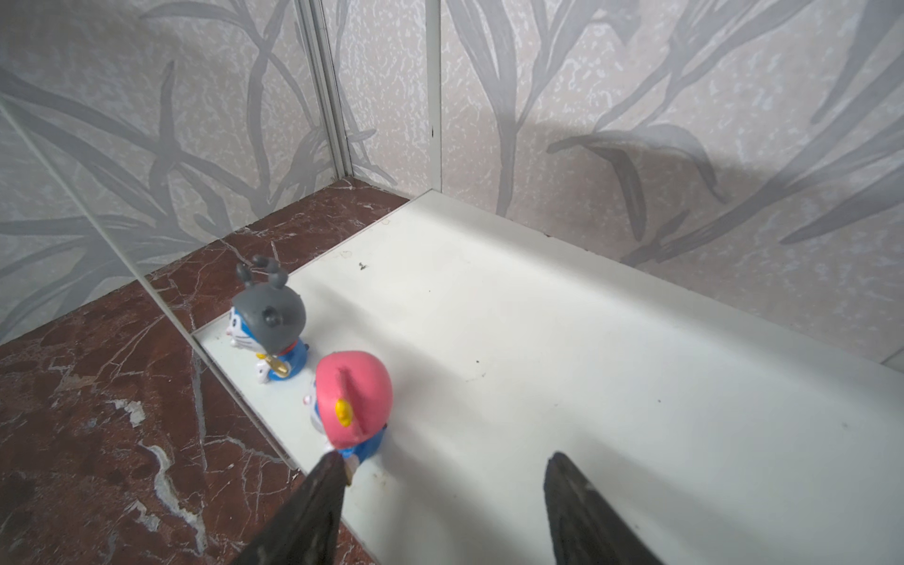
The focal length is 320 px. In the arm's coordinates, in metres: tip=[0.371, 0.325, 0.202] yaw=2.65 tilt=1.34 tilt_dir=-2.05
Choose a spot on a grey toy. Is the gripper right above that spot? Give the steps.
Grey toy: at (268, 318)
Spot straight below the gripper: (439, 503)
Offset right in the image ≈ -0.064 m
Offset up in the image ≈ 0.047 m
Image right, in the arm's axes = (cos(yaw), sin(yaw)) = (cos(2.65), sin(2.65)) = (-0.882, 0.472)
Image up, in the arm's axes = (-sin(yaw), cos(yaw)) = (-0.472, -0.882)
Move = offset right · image right + offset up · image up = -0.064 · (-0.882, 0.472) + 0.047 · (-0.472, -0.882) = (0.034, -0.072) m
New position = tip + move = (0.371, 0.325) + (0.034, -0.072) = (0.405, 0.253) m
Length of the move = √(0.034² + (-0.072)²) = 0.080 m
Lined up (within 0.02 m)? 0.080 ≥ 0.02, so no
